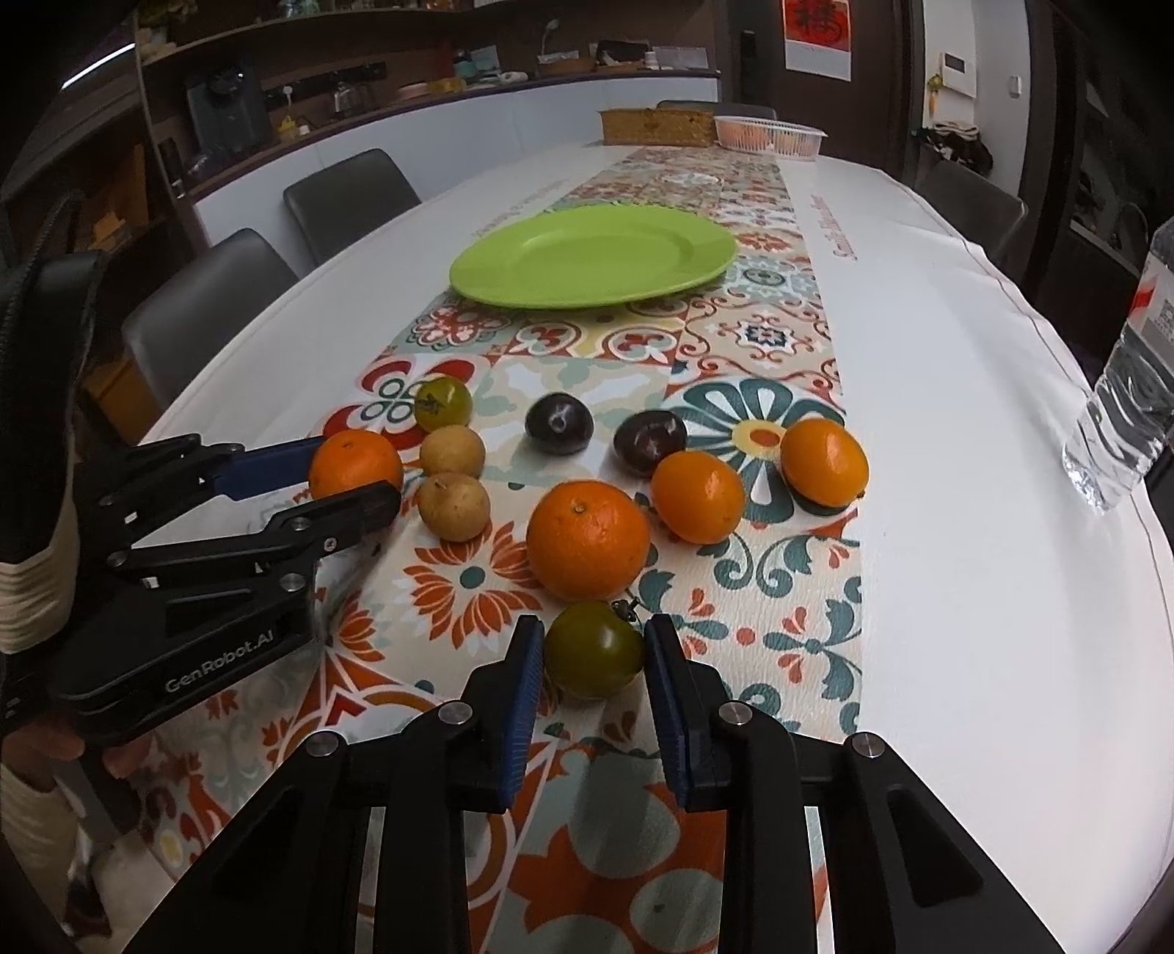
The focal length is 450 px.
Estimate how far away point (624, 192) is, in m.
0.477
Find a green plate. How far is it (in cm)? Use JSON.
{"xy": [588, 256], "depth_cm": 32.1}
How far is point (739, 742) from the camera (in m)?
0.068
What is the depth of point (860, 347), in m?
0.231
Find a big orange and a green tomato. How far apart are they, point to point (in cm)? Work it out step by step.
Big orange: pixel (352, 459), depth ≈ 15.2 cm
Green tomato: pixel (593, 654), depth ≈ 11.0 cm
Offset in the image plane ≈ 10.6 cm
Depth offset = 15.2 - 11.0 = 4.2 cm
Distance = sqrt(offset in the image plane^2 + depth offset^2) = sqrt(10.6^2 + 4.2^2) = 11.4 cm
